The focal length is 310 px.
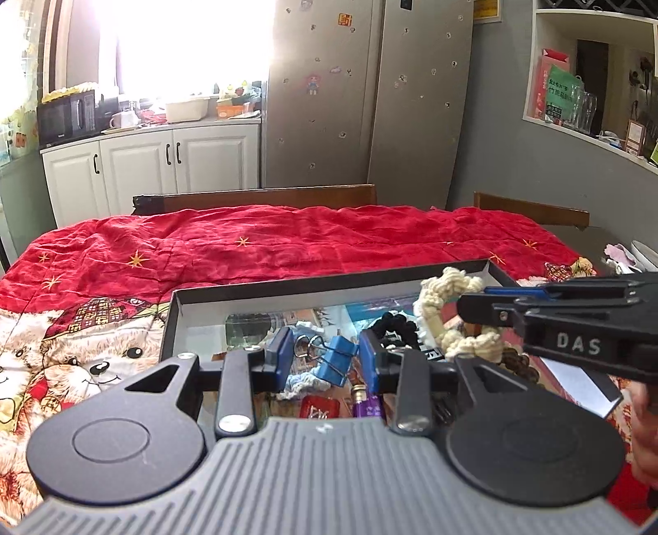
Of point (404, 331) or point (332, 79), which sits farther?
point (332, 79)

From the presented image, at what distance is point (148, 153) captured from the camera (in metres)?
1.339

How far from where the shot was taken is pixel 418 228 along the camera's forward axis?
17.43 inches

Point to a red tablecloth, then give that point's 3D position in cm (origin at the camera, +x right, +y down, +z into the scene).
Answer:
(267, 247), at (-6.9, -1.7, 35.9)

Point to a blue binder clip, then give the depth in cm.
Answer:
(339, 362), 14.0 cm

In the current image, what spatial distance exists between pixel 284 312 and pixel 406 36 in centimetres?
130.4

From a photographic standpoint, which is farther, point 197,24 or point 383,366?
point 197,24

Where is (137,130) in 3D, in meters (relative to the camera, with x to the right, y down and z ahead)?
(-0.976, -0.679, 1.262)

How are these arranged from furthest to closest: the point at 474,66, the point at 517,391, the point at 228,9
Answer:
1. the point at 228,9
2. the point at 474,66
3. the point at 517,391

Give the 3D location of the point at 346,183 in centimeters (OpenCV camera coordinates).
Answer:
(9.1, -34.2, 131.2)

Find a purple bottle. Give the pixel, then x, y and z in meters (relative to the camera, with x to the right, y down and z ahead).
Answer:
(368, 405), at (0.027, 0.092, 0.178)

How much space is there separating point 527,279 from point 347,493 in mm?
409

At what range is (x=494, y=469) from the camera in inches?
1.60

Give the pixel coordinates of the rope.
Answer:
(452,313)

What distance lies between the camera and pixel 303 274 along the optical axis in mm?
325

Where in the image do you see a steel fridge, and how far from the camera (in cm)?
(370,103), 114.9 cm

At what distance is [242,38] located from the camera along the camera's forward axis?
1.506 m

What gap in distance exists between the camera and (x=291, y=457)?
48 millimetres

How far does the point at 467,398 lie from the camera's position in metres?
0.070

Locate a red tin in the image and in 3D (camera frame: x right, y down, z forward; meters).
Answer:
(319, 408), at (-0.004, 0.091, 0.175)

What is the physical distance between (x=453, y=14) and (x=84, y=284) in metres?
1.602

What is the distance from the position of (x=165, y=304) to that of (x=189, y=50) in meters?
1.983

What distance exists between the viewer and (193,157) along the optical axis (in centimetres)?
142.2
